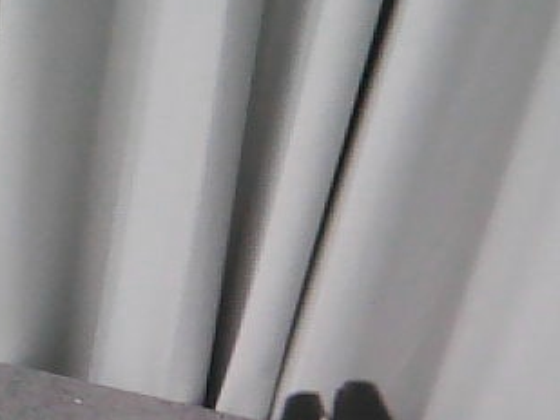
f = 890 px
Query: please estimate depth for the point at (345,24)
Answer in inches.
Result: 23.4
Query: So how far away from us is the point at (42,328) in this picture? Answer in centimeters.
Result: 71.6
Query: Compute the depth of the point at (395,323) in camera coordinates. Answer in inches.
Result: 26.8
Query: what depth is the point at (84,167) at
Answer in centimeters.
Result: 68.3
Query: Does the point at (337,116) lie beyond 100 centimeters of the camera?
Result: no
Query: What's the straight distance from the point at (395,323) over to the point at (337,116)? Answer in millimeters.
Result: 172
